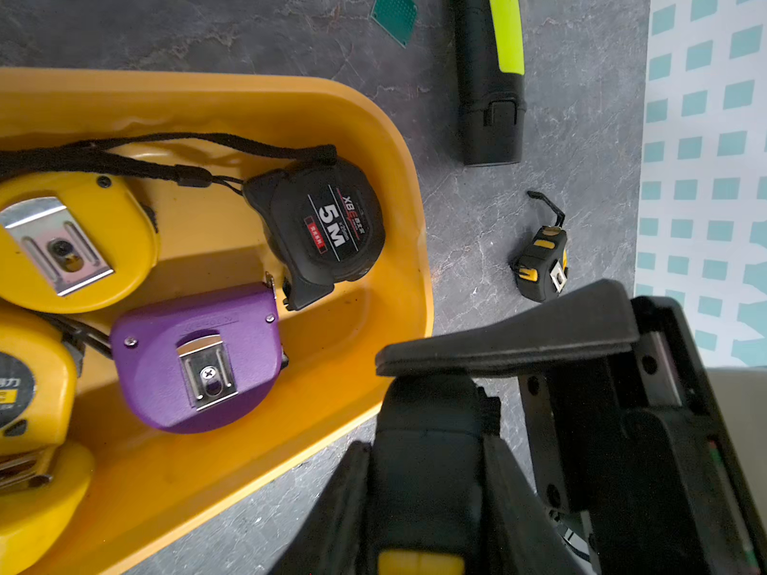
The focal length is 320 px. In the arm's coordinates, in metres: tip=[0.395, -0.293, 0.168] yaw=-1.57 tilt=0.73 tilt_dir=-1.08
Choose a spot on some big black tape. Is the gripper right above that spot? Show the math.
Big black tape: pixel (322, 224)
Spot straight below the gripper: (281, 335)
Gap right in the image ≈ 0.014 m
Gap up in the image ≈ 0.067 m
Image right, in the arm's axes = (cos(yaw), sin(yaw)) = (cos(-1.57), sin(-1.57)) = (0.001, -1.000)
Image up, in the arm's axes = (-sin(yaw), cos(yaw)) = (1.000, 0.001)
Move = gap right · image right + gap up · image up = 0.014 · (0.001, -1.000) + 0.067 · (1.000, 0.001) = (0.067, -0.014) m
Target = tip + move = (0.395, -0.293) + (0.067, -0.014) = (0.462, -0.307) m
Distance to move = √(0.067² + (-0.014)²) = 0.068 m
Lined up (within 0.02 m)? 0.068 ≥ 0.02, so no
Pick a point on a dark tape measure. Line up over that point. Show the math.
Dark tape measure: pixel (424, 478)
Spot straight below the gripper: (281, 335)
Gap right in the image ≈ -0.012 m, ignoring height (the point only appears right of the landing spot because of the viewpoint)
Gap up in the image ≈ 0.012 m, ignoring height (the point only appears below the landing spot because of the viewpoint)
Image right, in the arm's axes = (cos(yaw), sin(yaw)) = (cos(-1.57), sin(-1.57)) = (0.001, -1.000)
Image up, in the arm's axes = (-sin(yaw), cos(yaw)) = (1.000, 0.001)
Move = gap right · image right + gap up · image up = -0.012 · (0.001, -1.000) + 0.012 · (1.000, 0.001) = (0.012, 0.012) m
Target = tip + move = (0.395, -0.293) + (0.012, 0.012) = (0.407, -0.281) m
Distance to move = √(0.012² + 0.012²) = 0.017 m
Lined up already (within 0.02 m)? 0.017 < 0.02, so yes
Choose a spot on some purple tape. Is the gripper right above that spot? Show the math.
Purple tape: pixel (197, 357)
Spot straight below the gripper: (281, 335)
Gap right in the image ≈ -0.047 m
Gap up in the image ≈ 0.006 m, ignoring height (the point only appears below the landing spot because of the viewpoint)
Image right, in the arm's axes = (cos(yaw), sin(yaw)) = (cos(-1.57), sin(-1.57)) = (0.001, -1.000)
Image up, in the arm's axes = (-sin(yaw), cos(yaw)) = (1.000, 0.001)
Move = gap right · image right + gap up · image up = -0.047 · (0.001, -1.000) + 0.006 · (1.000, 0.001) = (0.006, 0.047) m
Target = tip + move = (0.395, -0.293) + (0.006, 0.047) = (0.401, -0.246) m
Distance to move = √(0.006² + 0.047²) = 0.047 m
Lined up (within 0.02 m)? 0.047 ≥ 0.02, so no
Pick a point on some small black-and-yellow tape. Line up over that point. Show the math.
Small black-and-yellow tape: pixel (539, 264)
Spot straight below the gripper: (281, 335)
Gap right in the image ≈ 0.239 m
Gap up in the image ≈ 0.031 m
Image right, in the arm's axes = (cos(yaw), sin(yaw)) = (cos(-1.57), sin(-1.57)) = (0.001, -1.000)
Image up, in the arm's axes = (-sin(yaw), cos(yaw)) = (1.000, 0.001)
Move = gap right · image right + gap up · image up = 0.239 · (0.001, -1.000) + 0.031 · (1.000, 0.001) = (0.031, -0.239) m
Target = tip + move = (0.395, -0.293) + (0.031, -0.239) = (0.426, -0.532) m
Distance to move = √(0.031² + (-0.239)²) = 0.241 m
Lined up already (within 0.02 m)? 0.241 ≥ 0.02, so no
